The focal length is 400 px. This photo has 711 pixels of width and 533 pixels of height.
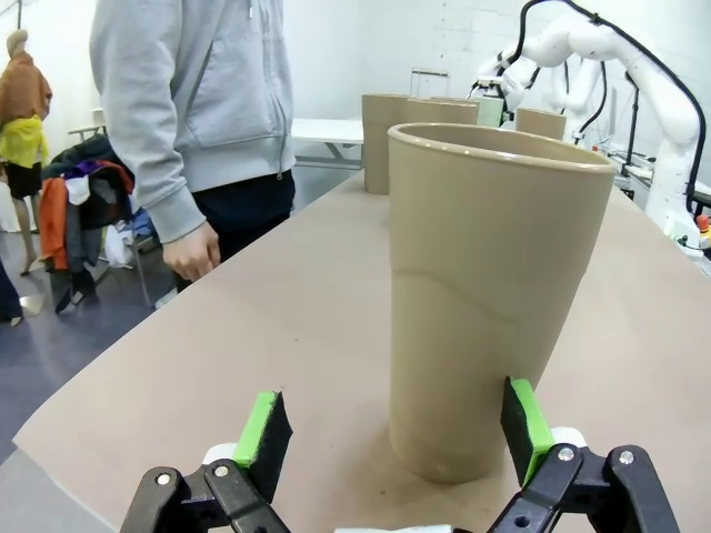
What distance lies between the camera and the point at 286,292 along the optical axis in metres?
0.356

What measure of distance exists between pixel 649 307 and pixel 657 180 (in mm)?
749

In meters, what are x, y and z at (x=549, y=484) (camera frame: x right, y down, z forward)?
(0.041, 0.044, 0.070)

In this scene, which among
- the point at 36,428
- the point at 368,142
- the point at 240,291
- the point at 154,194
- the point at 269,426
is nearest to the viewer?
the point at 269,426

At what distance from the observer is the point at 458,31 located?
3097mm

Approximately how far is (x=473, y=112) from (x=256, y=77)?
15.57 inches

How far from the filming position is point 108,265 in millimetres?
2315

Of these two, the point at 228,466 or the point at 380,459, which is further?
the point at 380,459

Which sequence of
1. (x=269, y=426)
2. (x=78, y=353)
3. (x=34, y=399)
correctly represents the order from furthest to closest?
(x=78, y=353)
(x=34, y=399)
(x=269, y=426)

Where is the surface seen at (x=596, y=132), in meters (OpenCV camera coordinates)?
(1.756, -1.042, 2.474)

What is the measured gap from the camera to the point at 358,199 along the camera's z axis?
0.619m

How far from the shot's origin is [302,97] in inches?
97.44

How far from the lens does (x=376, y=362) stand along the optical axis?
27.4 centimetres

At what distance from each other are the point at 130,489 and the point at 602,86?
7.602 ft

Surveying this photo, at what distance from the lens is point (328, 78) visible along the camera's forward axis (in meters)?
2.773

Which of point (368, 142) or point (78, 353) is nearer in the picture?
point (368, 142)

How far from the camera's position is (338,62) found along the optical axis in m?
2.911

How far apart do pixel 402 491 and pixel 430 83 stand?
2.401 m

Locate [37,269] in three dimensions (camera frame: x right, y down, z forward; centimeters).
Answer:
(-230.2, -3.8, 225.6)

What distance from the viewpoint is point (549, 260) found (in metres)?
0.112

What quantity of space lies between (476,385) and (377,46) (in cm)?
385.1

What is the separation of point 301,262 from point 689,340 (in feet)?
1.308

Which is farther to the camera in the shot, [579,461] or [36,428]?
[36,428]
